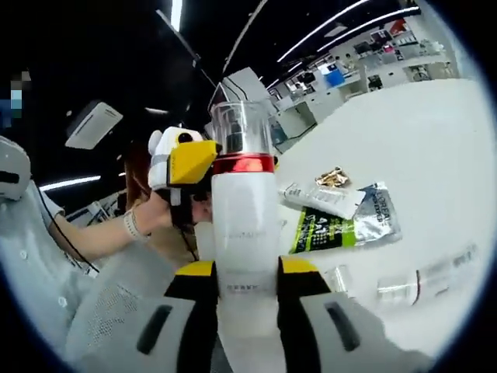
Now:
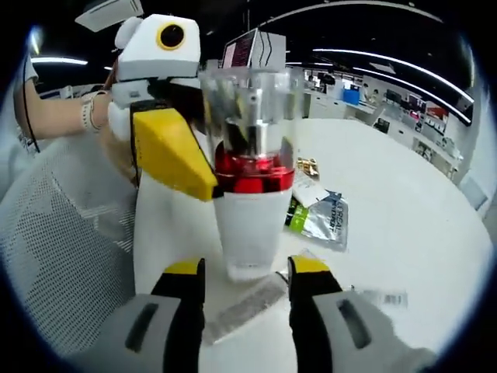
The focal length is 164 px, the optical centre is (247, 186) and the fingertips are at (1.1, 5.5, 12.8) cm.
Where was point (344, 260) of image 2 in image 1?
[402, 248]
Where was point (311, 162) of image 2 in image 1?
[336, 171]
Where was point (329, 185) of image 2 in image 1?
[362, 182]
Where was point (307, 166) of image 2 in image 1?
[335, 177]
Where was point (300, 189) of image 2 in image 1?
[337, 204]
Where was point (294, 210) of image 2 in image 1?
[341, 227]
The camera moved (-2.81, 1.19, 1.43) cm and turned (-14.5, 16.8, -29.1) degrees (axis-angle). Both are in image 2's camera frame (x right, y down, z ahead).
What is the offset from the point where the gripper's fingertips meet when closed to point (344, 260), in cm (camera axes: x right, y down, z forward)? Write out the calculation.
Same point in image 1: (402, 248)
Lens distortion: too large to triangulate
Estimated depth: about 15.4 cm
Right of the camera: about 11.5 cm
Down from the camera: about 8.8 cm
Offset = (right, down, depth) - fingertips = (11.5, 8.8, 15.4) - (1.1, 5.5, 12.8) = (10.4, 3.3, 2.6) cm
Between the fingers? no
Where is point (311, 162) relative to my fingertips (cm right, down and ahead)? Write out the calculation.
Same point in image 1: (336, 171)
Lens distortion: too large to triangulate
Estimated depth: about 32.0 cm
Right of the camera: about 13.3 cm
Down from the camera: about -4.9 cm
Offset = (right, down, depth) - fingertips = (13.3, -4.9, 32.0) - (1.1, 5.5, 12.8) = (12.2, -10.4, 19.2) cm
Between the fingers? no
